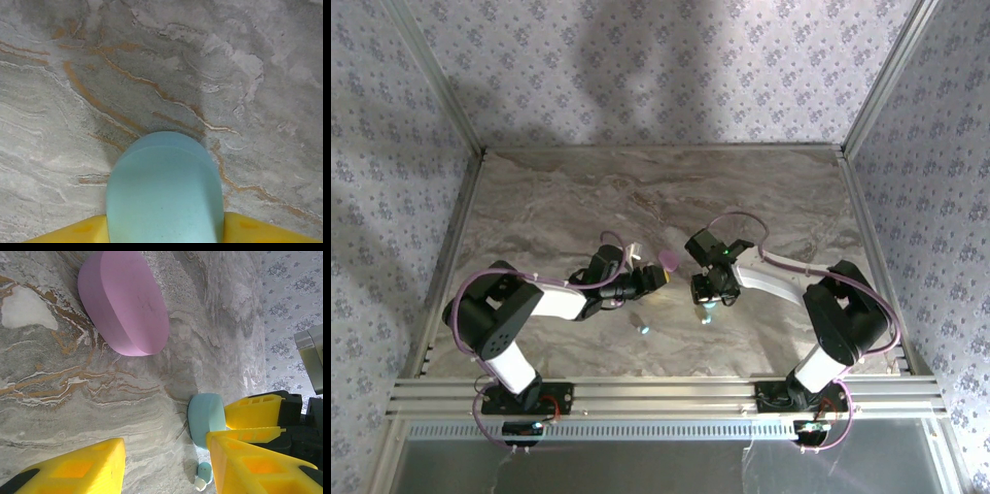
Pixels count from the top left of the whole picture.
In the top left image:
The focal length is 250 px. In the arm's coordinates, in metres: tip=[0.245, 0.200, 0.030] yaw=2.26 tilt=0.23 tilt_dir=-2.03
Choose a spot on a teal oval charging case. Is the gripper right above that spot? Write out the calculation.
Teal oval charging case: pixel (165, 212)
Spot straight below the gripper: (166, 226)
Gap right in the picture ≈ 0.001 m
Gap up in the picture ≈ 0.012 m
Picture right, in the arm's axes = (cos(yaw), sin(yaw)) = (cos(2.26), sin(2.26)) = (-0.636, 0.772)
Picture up, in the arm's axes = (-sin(yaw), cos(yaw)) = (-0.772, -0.636)
Move = gap right × picture right + gap up × picture up = 0.001 × (-0.636, 0.772) + 0.012 × (-0.772, -0.636) = (-0.010, -0.007) m
Target = tip + move = (0.245, 0.200) + (-0.010, -0.007) = (0.235, 0.193) m
Length of the move = √((-0.010)² + (-0.007)²) = 0.012 m
Lined up (within 0.02 m)? 0.012 < 0.02, so yes
